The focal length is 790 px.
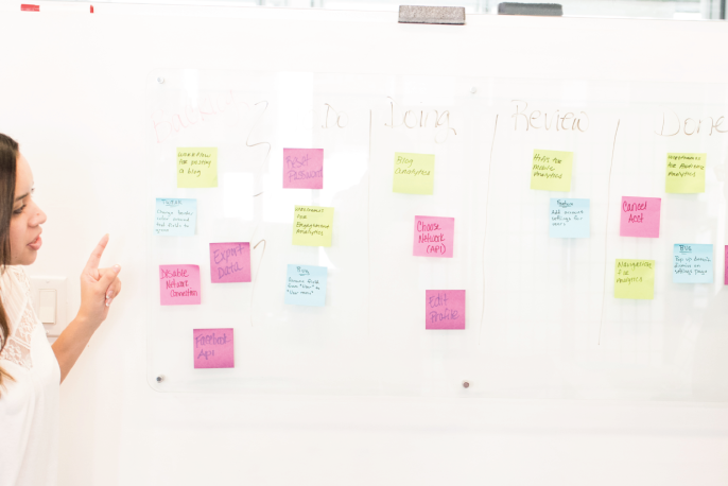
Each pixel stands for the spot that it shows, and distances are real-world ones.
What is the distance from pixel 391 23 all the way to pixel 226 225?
0.52 metres

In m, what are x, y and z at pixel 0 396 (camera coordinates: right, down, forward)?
(-0.54, 0.23, 1.22)

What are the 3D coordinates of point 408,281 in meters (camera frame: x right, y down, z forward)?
(0.09, 0.08, 1.62)

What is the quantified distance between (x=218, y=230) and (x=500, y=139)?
0.60 meters

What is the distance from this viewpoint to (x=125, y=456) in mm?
1642

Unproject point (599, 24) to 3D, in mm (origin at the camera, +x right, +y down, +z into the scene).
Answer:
(467, -427, 1589)

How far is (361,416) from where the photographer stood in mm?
1617

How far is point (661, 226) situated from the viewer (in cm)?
158

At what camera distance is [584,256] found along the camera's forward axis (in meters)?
1.59

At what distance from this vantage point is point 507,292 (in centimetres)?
160

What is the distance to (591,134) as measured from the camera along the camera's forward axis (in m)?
1.59

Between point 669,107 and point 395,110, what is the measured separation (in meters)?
0.55

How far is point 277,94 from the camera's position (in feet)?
5.39

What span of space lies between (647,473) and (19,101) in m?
1.47

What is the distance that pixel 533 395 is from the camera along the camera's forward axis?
1588 millimetres

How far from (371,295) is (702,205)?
697 mm

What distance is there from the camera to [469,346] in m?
1.60

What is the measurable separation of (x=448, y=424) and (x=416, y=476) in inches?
5.0
